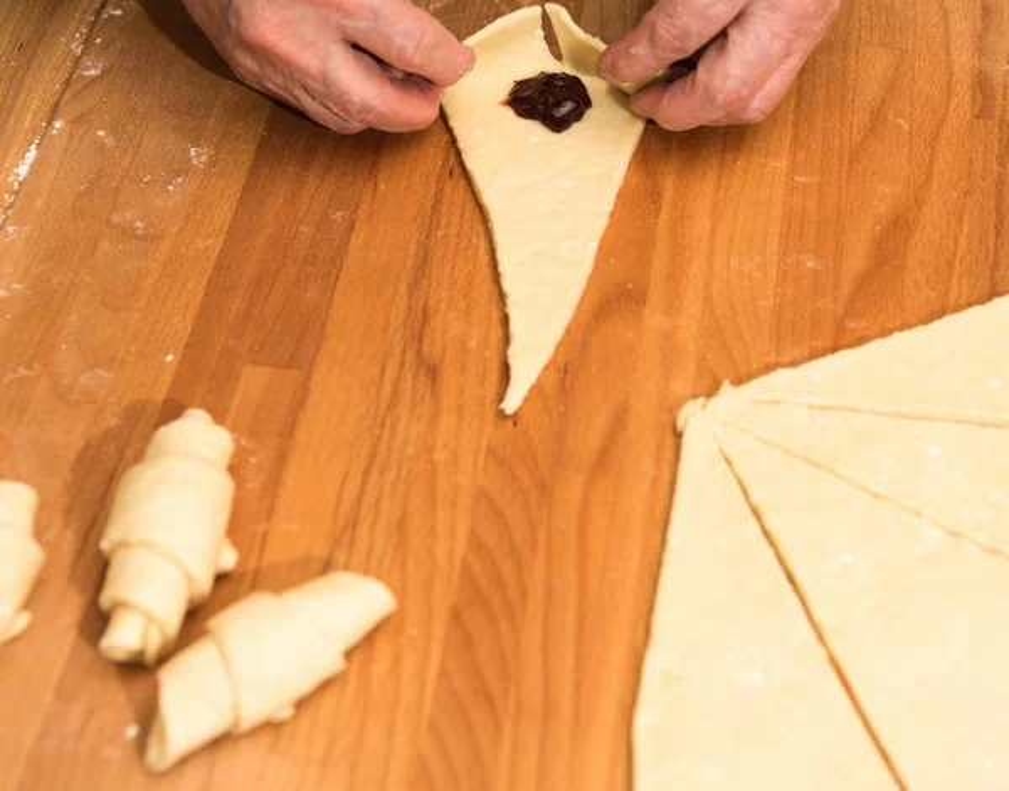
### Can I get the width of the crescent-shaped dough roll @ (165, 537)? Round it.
5 cm

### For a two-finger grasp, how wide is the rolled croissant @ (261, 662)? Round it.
5 cm

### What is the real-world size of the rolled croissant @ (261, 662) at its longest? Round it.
11 cm

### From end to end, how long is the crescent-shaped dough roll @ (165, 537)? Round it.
10 cm

